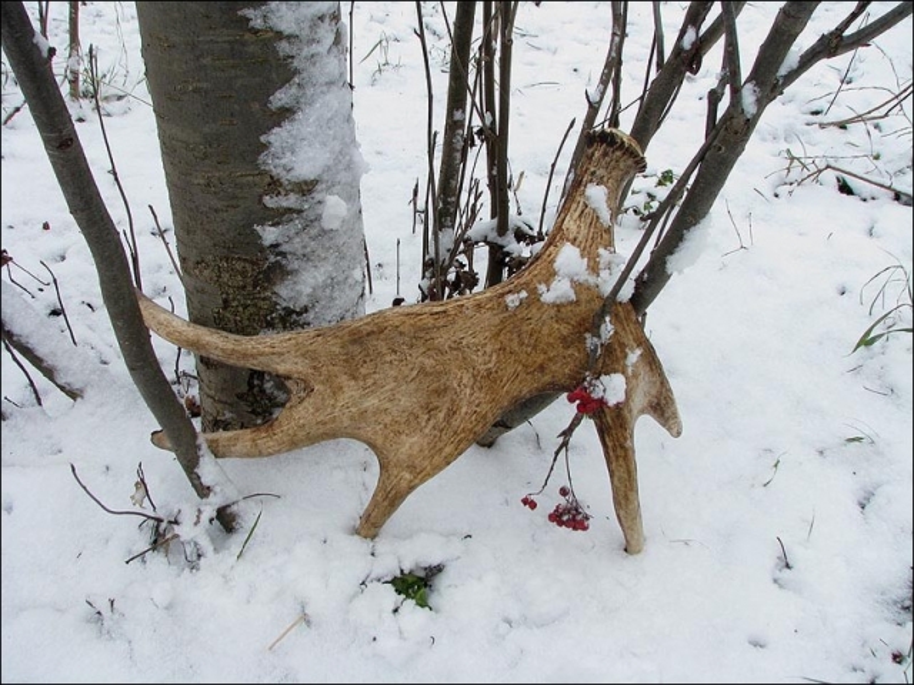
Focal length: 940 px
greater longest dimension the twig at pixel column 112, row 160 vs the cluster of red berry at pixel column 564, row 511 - the twig
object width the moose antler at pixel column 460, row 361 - 0.360 m
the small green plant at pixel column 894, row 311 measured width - 0.076 m
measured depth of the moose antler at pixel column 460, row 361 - 1.075 m
